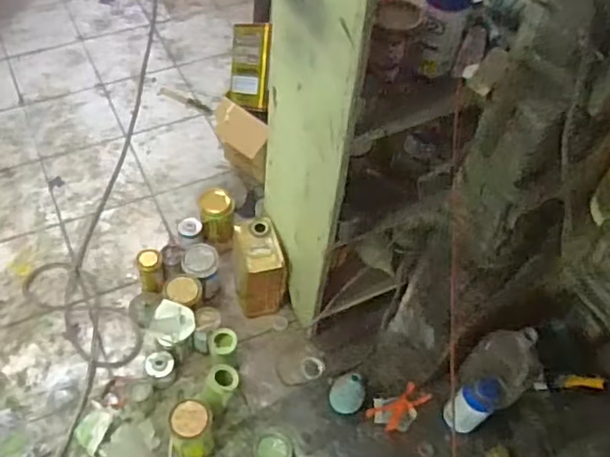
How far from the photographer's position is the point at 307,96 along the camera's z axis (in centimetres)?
118.8

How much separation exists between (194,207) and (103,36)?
0.931 meters

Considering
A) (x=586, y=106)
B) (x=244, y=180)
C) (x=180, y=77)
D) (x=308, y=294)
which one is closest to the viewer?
(x=586, y=106)

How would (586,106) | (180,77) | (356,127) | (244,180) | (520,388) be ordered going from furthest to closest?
1. (180,77)
2. (244,180)
3. (520,388)
4. (356,127)
5. (586,106)

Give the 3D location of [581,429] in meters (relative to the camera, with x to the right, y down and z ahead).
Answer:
(0.656, 0.485, 1.570)

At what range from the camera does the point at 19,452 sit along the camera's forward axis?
142.8 centimetres

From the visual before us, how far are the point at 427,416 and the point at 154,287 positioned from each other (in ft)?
2.544

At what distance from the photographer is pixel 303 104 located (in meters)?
1.226

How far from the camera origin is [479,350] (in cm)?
146.0

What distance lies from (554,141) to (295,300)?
0.861 m

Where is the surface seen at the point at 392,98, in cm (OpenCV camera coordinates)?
(15.7, -23.9, 116.6)

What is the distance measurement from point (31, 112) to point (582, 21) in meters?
1.830

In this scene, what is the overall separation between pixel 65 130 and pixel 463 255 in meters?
1.462

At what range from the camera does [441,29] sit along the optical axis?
1137mm

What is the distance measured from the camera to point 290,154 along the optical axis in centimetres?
137.3

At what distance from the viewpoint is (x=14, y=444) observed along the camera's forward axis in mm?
1433

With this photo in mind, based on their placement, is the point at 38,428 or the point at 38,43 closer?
the point at 38,428

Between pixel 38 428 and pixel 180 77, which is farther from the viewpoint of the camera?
pixel 180 77

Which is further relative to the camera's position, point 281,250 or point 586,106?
point 281,250

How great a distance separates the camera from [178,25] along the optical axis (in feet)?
8.201

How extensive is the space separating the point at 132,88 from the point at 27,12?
26.27 inches

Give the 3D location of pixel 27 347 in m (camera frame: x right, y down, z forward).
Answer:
(-0.748, 0.319, 1.598)

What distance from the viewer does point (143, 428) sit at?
1.475 meters
